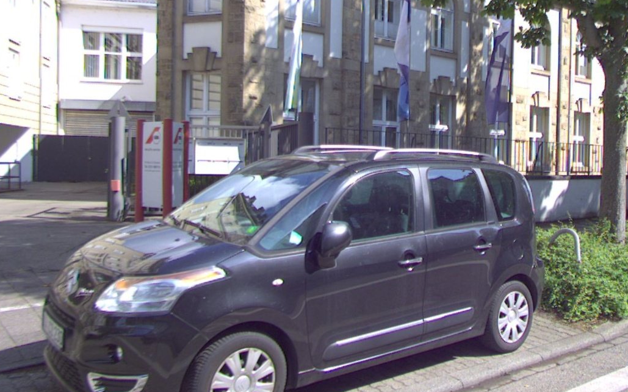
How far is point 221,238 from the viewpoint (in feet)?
12.7

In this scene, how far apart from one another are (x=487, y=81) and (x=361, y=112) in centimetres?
486

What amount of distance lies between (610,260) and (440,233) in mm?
3251

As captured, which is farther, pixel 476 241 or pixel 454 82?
pixel 454 82

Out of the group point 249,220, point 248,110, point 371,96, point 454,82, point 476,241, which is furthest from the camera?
point 454,82

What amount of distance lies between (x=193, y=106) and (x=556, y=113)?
14.5 meters

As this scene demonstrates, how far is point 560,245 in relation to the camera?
6.92m

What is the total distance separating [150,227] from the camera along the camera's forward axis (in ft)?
14.3

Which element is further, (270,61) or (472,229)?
(270,61)

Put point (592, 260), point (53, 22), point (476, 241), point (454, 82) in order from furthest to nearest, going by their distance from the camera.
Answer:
point (53, 22)
point (454, 82)
point (592, 260)
point (476, 241)

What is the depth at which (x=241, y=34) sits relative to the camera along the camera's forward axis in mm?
15297

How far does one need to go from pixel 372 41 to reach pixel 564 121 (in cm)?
1025

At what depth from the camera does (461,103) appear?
20.2 m

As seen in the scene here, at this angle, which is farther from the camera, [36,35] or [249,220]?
[36,35]

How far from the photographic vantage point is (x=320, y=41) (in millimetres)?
16790

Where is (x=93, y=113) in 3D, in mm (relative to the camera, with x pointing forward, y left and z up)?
(31830, 11058, 4067)

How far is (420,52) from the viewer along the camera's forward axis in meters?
18.9

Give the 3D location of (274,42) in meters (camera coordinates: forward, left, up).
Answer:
(15.90, 1.02, 3.88)

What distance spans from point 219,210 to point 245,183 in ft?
0.97

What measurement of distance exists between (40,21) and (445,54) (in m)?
19.3

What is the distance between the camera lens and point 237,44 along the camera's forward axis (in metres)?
15.4

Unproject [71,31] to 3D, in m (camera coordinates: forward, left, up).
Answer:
(31.43, 12.04, 8.00)

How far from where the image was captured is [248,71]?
607 inches
